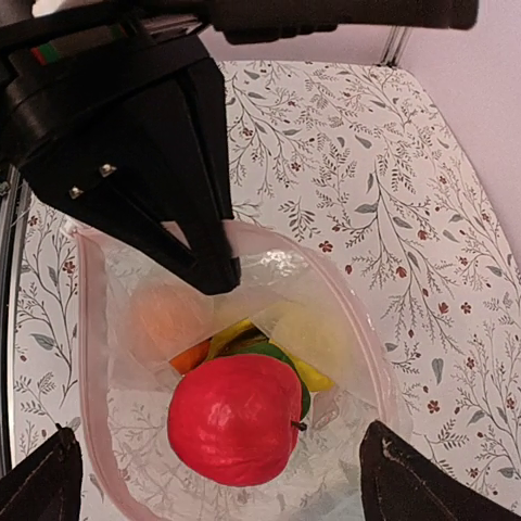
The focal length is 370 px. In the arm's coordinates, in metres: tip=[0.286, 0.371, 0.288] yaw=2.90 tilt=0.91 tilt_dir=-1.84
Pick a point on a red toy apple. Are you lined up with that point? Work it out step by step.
Red toy apple: at (233, 415)
Spot straight below the gripper: (213, 441)
Gap right in the image ≈ 0.009 m
Gap up in the image ≈ 0.013 m
Image right, in the arm's axes = (cos(yaw), sin(yaw)) = (cos(2.90), sin(2.90)) = (-0.971, 0.239)
Image up, in the arm's axes = (-sin(yaw), cos(yaw)) = (-0.239, -0.971)
Move = gap right × image right + gap up × image up = 0.009 × (-0.971, 0.239) + 0.013 × (-0.239, -0.971) = (-0.012, -0.010) m
Target = tip + move = (0.286, 0.371) + (-0.012, -0.010) = (0.274, 0.361) m
Distance to move = √((-0.012)² + (-0.010)²) = 0.016 m
Lined up (within 0.02 m)? 0.016 < 0.02, so yes
